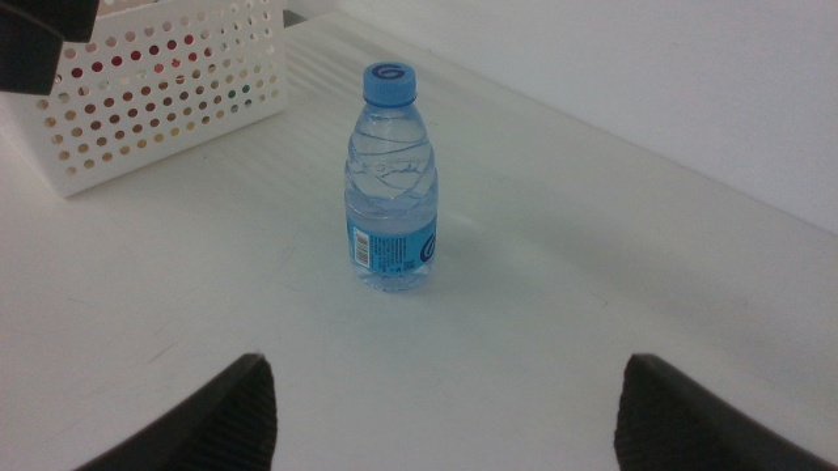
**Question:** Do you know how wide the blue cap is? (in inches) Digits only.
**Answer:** 1.2

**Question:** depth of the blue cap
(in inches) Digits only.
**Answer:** 13.5

